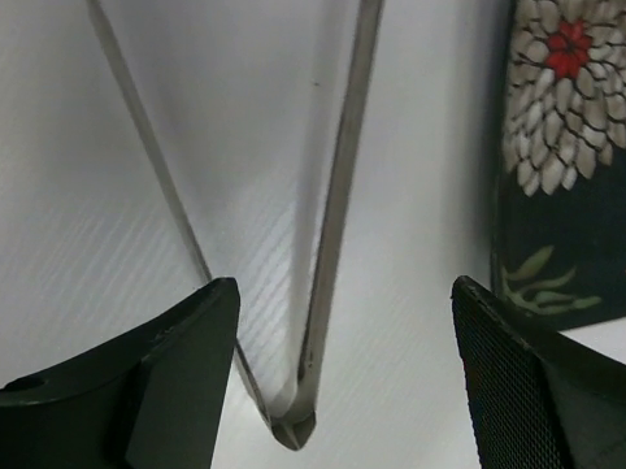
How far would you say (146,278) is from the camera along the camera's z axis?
20.5 centimetres

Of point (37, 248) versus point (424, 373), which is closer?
point (37, 248)

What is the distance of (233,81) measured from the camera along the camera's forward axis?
197mm

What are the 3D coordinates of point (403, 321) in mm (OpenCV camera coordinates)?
(45, 44, 254)

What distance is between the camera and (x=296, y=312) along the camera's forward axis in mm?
232

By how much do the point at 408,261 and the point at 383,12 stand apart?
11.4 centimetres

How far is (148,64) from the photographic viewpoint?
0.18 m

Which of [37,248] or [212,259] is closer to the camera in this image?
[37,248]

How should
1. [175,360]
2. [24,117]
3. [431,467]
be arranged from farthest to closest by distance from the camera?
[431,467], [24,117], [175,360]

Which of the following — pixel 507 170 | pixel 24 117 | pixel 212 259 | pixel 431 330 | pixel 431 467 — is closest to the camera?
pixel 24 117

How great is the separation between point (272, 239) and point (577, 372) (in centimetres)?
15.3

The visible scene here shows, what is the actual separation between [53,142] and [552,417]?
176 mm

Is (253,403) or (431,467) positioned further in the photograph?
(431,467)

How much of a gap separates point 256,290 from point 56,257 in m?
0.08

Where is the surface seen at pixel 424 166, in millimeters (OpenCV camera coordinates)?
(52, -32, 235)

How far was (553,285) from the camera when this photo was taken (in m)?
0.26

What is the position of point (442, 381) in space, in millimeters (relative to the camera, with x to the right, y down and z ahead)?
(70, 80, 273)

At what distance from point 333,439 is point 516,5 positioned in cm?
21.8

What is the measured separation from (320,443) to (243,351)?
0.07 metres

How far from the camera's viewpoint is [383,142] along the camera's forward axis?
0.23 meters

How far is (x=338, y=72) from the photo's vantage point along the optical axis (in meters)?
0.21

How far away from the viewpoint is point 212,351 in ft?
0.41

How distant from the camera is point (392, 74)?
0.22 meters
